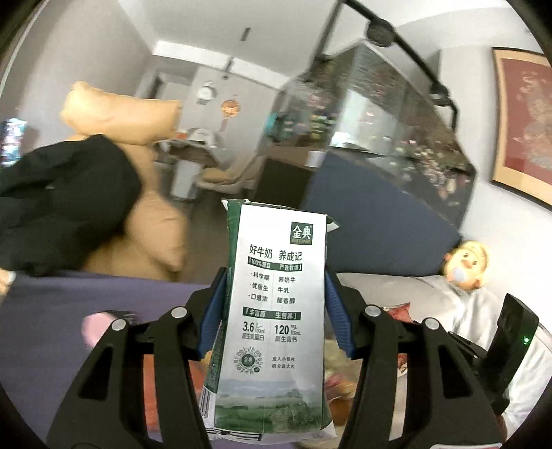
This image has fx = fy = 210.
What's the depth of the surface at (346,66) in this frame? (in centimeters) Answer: About 41.8 centimetres.
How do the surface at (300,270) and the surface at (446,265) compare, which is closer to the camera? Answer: Pretty sure it's the surface at (300,270).
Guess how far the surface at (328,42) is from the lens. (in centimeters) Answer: I'd estimate 50.7 centimetres.
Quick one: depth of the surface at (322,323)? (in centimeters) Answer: Close to 9.9 centimetres.
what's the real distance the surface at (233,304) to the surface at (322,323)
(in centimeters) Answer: Straight line: 4.7 centimetres.
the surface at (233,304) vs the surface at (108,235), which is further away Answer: The surface at (108,235), it's more distant.
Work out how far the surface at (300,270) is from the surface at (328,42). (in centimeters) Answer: My estimate is 75.9 centimetres.
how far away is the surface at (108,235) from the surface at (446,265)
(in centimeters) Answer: Around 136.7 centimetres, point to point.
